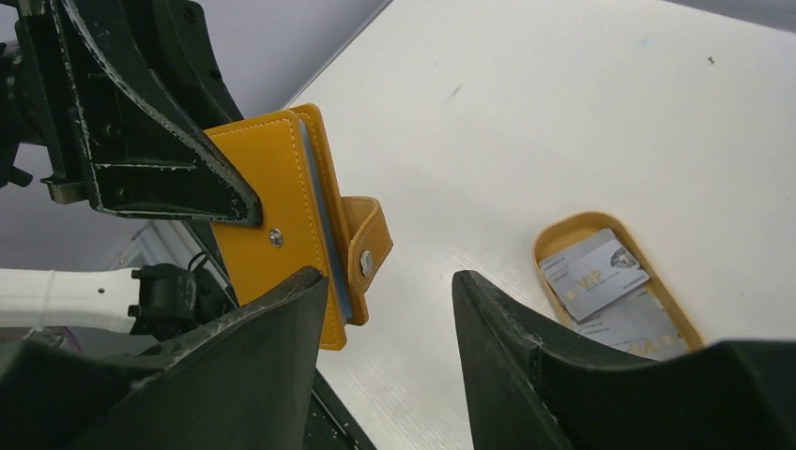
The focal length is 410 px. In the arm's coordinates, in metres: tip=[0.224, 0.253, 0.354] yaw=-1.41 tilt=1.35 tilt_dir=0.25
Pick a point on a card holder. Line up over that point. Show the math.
Card holder: at (324, 232)
Going straight down, the gripper lands at: (504, 371)
Gap right in the image ≈ -0.031 m
Gap up in the image ≈ 0.022 m
Image right, in the arm's axes = (cos(yaw), sin(yaw)) = (cos(-1.41), sin(-1.41)) = (0.160, -0.987)
Image up, in the arm's axes = (-sin(yaw), cos(yaw)) = (0.987, 0.160)
Move = gap right × image right + gap up × image up = -0.031 × (0.160, -0.987) + 0.022 × (0.987, 0.160) = (0.017, 0.034) m
Target = tip + move = (0.224, 0.253) + (0.017, 0.034) = (0.241, 0.287) m
Distance to move = √(0.017² + 0.034²) = 0.038 m
Lined up before the move (within 0.02 m)? 0.038 ≥ 0.02, so no
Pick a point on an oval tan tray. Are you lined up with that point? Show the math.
Oval tan tray: at (565, 233)
Going straight down, the gripper lands at: (504, 371)
Gap right in the image ≈ 0.087 m
Gap up in the image ≈ 0.144 m
Image right, in the arm's axes = (cos(yaw), sin(yaw)) = (cos(-1.41), sin(-1.41)) = (0.160, -0.987)
Image up, in the arm's axes = (-sin(yaw), cos(yaw)) = (0.987, 0.160)
Move = gap right × image right + gap up × image up = 0.087 × (0.160, -0.987) + 0.144 × (0.987, 0.160) = (0.156, -0.063) m
Target = tip + move = (0.224, 0.253) + (0.156, -0.063) = (0.380, 0.190) m
Distance to move = √(0.156² + (-0.063)²) = 0.168 m
Lined up (within 0.02 m)? 0.168 ≥ 0.02, so no
